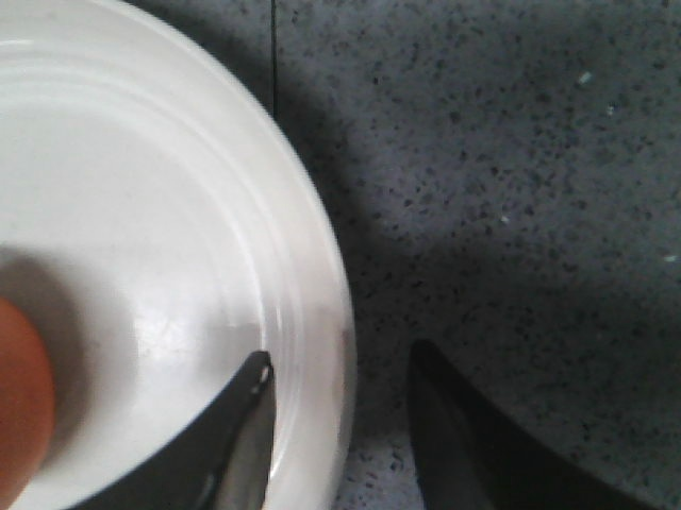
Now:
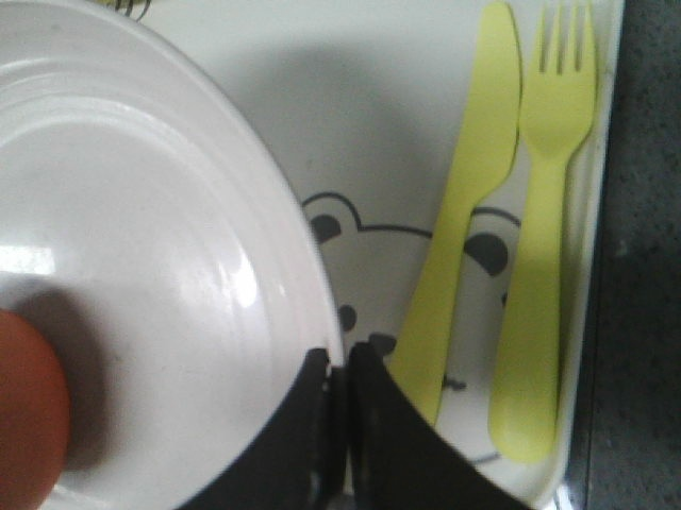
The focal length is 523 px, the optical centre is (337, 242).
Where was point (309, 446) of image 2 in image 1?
on the gripper
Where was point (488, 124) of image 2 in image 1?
out of view
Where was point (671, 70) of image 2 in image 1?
out of view
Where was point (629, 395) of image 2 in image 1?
out of view
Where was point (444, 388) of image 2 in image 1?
out of view
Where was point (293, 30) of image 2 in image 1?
out of view
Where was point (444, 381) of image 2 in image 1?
out of view
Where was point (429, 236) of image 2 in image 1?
out of view
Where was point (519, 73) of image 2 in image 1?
out of view
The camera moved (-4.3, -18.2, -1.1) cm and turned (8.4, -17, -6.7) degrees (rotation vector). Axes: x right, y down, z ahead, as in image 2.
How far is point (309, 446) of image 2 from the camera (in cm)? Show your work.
Match in image 1: it moves with the camera, so can't triangulate
Depth by eye ≈ 7.5 cm
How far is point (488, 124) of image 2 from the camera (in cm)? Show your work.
Match in image 1: out of view, so can't triangulate
Depth by eye ≈ 20.6 cm
